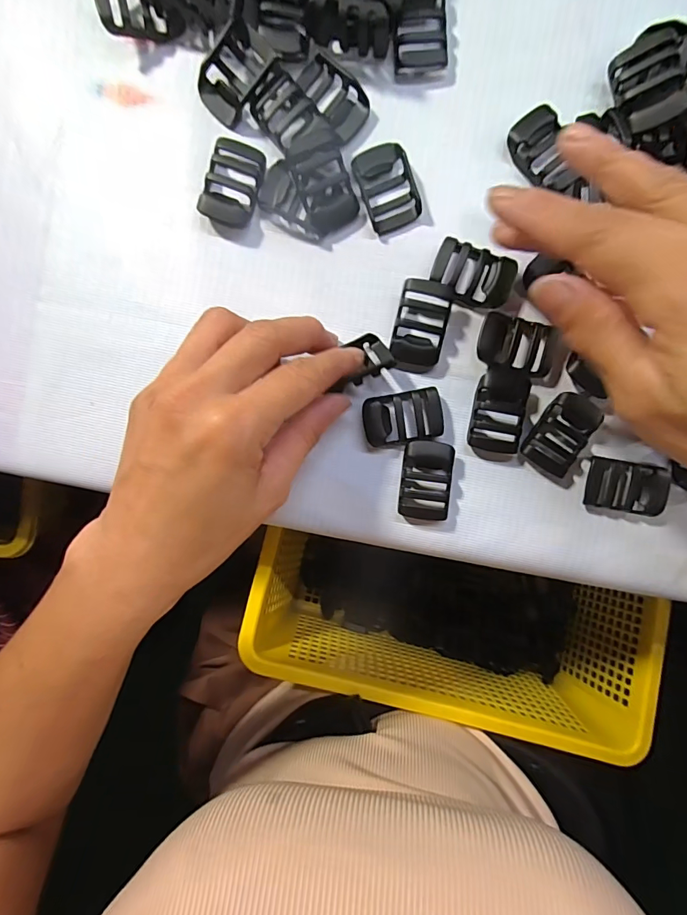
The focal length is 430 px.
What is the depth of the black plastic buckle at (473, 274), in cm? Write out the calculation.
Edges: (433, 264), (510, 293)
Real size ≈ 4.0 cm
Size in pixels = √((510 - 433)² + (293 - 264)²) = 82 px
Depth = focal length × real size / size in pixels = 430 × 4.0 / 82 = 21.0 cm
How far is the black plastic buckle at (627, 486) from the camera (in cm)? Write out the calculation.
Edges: (585, 480), (669, 494)
Real size ≈ 4.2 cm
Size in pixels = √((669 - 585)² + (494 - 480)²) = 85 px
Depth = focal length × real size / size in pixels = 430 × 4.2 / 85 = 21.2 cm
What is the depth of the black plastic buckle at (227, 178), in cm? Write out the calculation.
Edges: (243, 142), (219, 225)
Real size ≈ 4.2 cm
Size in pixels = √((243 - 219)² + (225 - 142)²) = 86 px
Depth = focal length × real size / size in pixels = 430 × 4.2 / 86 = 21.0 cm
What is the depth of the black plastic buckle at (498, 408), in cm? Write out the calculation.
Edges: (508, 368), (490, 460)
Real size ≈ 4.7 cm
Size in pixels = √((508 - 490)² + (460 - 368)²) = 94 px
Depth = focal length × real size / size in pixels = 430 × 4.7 / 94 = 21.5 cm
